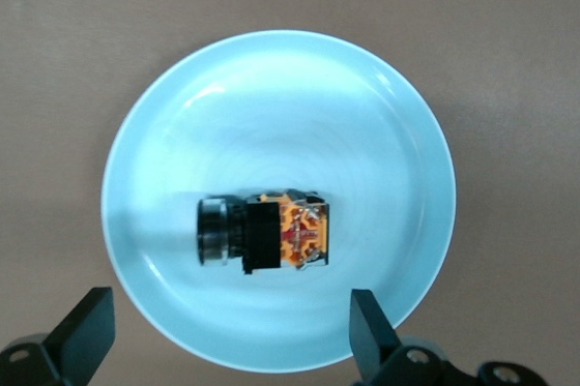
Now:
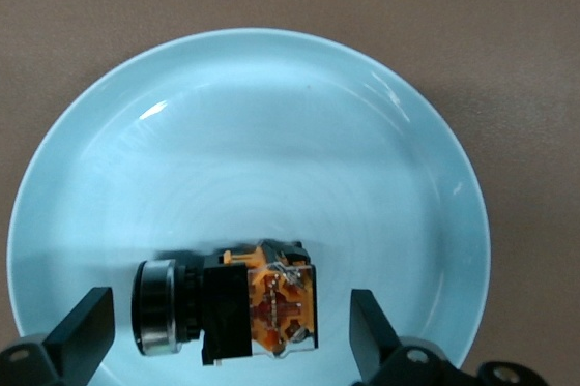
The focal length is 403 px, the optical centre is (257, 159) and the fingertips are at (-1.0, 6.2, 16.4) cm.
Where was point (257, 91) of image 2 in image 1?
[289, 77]
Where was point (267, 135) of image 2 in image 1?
[296, 110]
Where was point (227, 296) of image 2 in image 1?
[264, 225]
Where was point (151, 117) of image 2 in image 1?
[209, 93]
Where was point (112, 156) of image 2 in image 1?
[177, 121]
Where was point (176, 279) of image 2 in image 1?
[228, 212]
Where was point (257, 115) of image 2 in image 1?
[288, 95]
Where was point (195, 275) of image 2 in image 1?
[240, 210]
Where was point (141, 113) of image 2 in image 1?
[201, 89]
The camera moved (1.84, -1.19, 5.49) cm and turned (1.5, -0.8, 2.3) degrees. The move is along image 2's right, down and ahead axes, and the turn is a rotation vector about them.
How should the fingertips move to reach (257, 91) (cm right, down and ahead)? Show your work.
Same point in image 1: (289, 77)
Lens distortion: small
Without the rotation = (289, 77) rotated by (-1.5, 0.8, -2.3) degrees = (291, 87)
Shift in x = 291 − 257 = 34 px
Pixels from centre = 291 − 257 = 34 px
Depth = (focal length × move right − pixels from centre × move ahead) ÷ shift = (403 × 1.84 − 34 × 5.49) ÷ 34 = (741.52 − 186.66) ÷ 34 = 554.86 ÷ 34 = 16.3 cm
Right of the camera = (x − centre x) × depth ÷ focal length = (257 − 257) × 16.3 ÷ 403 = 0.0 cm
Down from the camera = (y − centre y) × depth ÷ focal length = (91 − 159) × 16.3 ÷ 403 = -2.8 cm
From the fingertips = (right, down, depth) − fingertips = (0.0, -2.8, 16.3) − (-1.0, 6.2, 16.4) = (1.0, -9.0, -0.1) cm
Would the fingertips close on that exact spot? no
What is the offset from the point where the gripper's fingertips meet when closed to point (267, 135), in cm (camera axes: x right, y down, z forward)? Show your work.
Same point in image 1: (296, 110)
Lens distortion: small
Without the rotation = (296, 110) rotated by (-1.5, 0.8, -2.3) degrees = (300, 119)
Shift in x = 300 − 267 = 33 px
Pixels from centre = 300 − 257 = 43 px
Depth = (focal length × move right − pixels from centre × move ahead) ÷ shift = (403 × 1.84 − 43 × 5.49) ÷ 33 = (741.52 − 236.07) ÷ 33 = 505.45 ÷ 33 = 15.3 cm
Right of the camera = (x − centre x) × depth ÷ focal length = (267 − 257) × 15.3 ÷ 403 = 0.4 cm
Down from the camera = (y − centre y) × depth ÷ focal length = (135 − 159) × 15.3 ÷ 403 = -0.9 cm
From the fingertips = (right, down, depth) − fingertips = (0.4, -0.9, 15.3) − (-1.0, 6.2, 16.4) = (1.4, -7.1, -1.1) cm
Would the fingertips close on that exact spot? no
